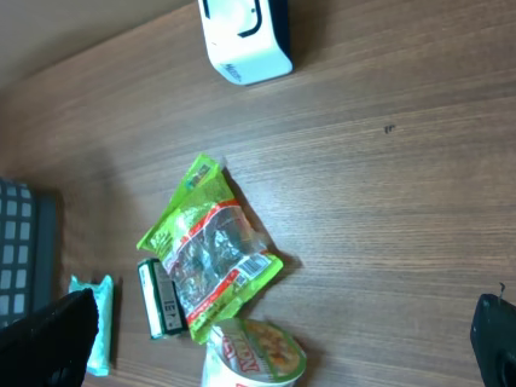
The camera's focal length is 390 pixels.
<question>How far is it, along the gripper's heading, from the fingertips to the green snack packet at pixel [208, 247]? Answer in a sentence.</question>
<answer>For the fingertips to be even with the green snack packet at pixel [208, 247], the arm must advance 11.3 in.</answer>
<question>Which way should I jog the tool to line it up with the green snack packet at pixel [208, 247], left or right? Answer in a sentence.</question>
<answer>The green snack packet at pixel [208, 247] lies to the gripper's left.</answer>
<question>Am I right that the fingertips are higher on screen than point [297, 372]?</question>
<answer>Yes.</answer>
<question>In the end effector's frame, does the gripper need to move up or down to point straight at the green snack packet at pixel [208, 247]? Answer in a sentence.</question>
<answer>For pointing at the green snack packet at pixel [208, 247], the required vertical shift in the gripper's frame is down.</answer>
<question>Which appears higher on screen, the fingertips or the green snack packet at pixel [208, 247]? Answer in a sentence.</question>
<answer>In the photo, the green snack packet at pixel [208, 247] appears higher than the fingertips.</answer>
